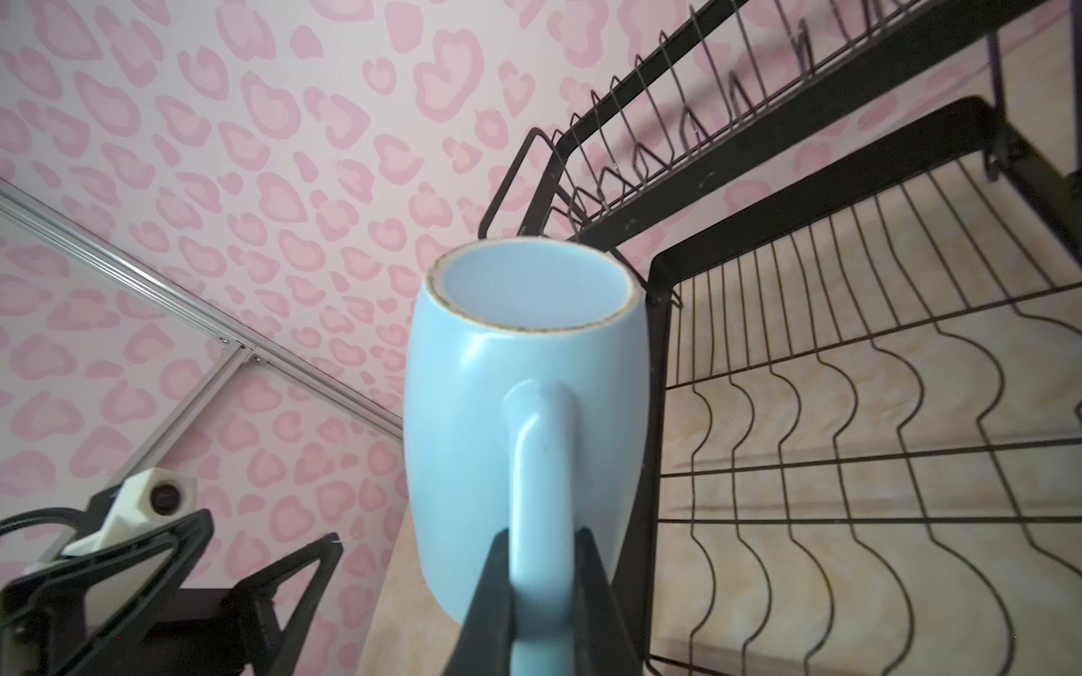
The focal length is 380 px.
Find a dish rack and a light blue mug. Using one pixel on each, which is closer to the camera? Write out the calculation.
Dish rack: pixel (854, 531), depth ≈ 23.8 cm
Light blue mug: pixel (527, 369), depth ≈ 8.3 cm
Comparison: 8.3 < 23.8
Closer: light blue mug
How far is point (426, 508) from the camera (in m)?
0.100
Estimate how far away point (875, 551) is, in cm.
22.6
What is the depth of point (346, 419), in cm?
81.1
